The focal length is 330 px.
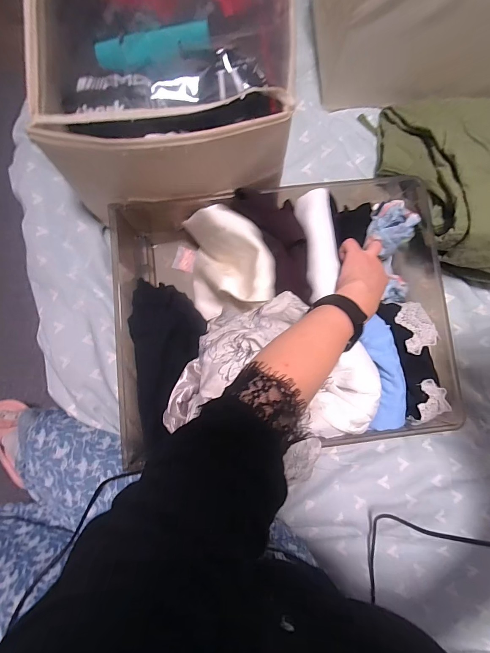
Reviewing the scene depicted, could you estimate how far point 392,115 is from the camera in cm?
59.5

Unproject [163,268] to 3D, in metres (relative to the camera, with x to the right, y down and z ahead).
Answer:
(-0.145, -0.103, 0.584)

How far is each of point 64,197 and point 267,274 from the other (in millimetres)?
368

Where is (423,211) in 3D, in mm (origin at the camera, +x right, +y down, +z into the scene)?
(264, -169, 481)

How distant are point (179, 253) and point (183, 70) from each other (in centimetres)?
25.6

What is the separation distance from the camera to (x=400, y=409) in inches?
17.14

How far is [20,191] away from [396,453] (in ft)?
2.53

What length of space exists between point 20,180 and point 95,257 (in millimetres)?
189

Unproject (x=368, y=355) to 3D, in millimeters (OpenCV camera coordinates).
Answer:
(171, 41, 454)

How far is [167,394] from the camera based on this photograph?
1.452 ft

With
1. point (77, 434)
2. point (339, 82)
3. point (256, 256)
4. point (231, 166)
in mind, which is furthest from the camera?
point (339, 82)

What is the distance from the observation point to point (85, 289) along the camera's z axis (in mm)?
543

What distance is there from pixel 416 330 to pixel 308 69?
537mm

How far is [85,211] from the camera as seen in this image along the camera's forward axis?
532 mm

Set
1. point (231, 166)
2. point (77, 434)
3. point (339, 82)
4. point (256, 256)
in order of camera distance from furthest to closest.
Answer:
point (339, 82) → point (77, 434) → point (256, 256) → point (231, 166)

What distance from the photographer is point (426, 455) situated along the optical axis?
20.88 inches

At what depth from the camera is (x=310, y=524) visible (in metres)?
0.53

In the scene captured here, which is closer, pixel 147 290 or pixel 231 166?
pixel 231 166

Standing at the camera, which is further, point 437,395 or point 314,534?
point 314,534

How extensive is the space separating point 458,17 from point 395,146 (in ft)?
0.55

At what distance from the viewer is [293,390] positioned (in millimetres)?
252

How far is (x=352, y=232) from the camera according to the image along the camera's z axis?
0.48 meters

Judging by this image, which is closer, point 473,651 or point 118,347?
point 118,347
